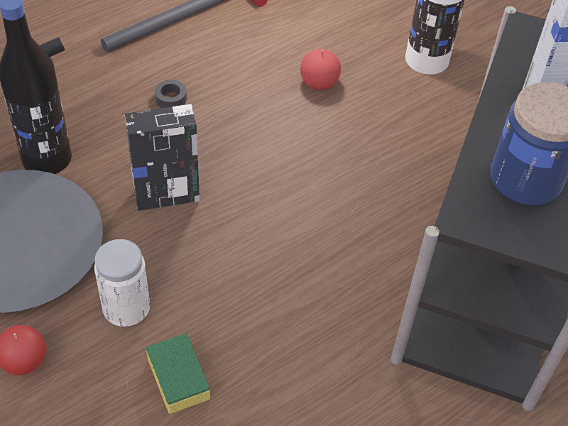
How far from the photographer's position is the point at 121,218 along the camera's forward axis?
1376 mm

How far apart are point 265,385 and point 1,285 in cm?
39.3

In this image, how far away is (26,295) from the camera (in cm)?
127.2

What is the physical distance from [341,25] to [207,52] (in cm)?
24.9

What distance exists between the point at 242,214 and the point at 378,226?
203mm

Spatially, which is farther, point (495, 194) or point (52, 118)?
point (52, 118)

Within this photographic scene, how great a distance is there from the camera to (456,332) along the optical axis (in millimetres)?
1265

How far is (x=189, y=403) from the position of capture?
3.892 ft

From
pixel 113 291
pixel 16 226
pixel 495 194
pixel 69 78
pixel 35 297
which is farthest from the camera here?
pixel 69 78

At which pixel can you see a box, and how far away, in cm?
(163, 156), 130.6 cm

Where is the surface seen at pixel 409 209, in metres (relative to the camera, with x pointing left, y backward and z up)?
(-0.189, -1.411, 0.005)

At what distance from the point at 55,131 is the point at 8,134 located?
0.145 metres

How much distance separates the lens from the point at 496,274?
1161 mm

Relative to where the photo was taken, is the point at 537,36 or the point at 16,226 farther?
the point at 16,226

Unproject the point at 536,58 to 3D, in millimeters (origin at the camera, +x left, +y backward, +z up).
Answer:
(-291, -1079, 178)

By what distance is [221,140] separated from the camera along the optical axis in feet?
4.859

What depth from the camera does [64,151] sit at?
140.8 cm

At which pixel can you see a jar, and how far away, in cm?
(122, 282), 118.1 cm

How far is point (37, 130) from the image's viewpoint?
1.342m
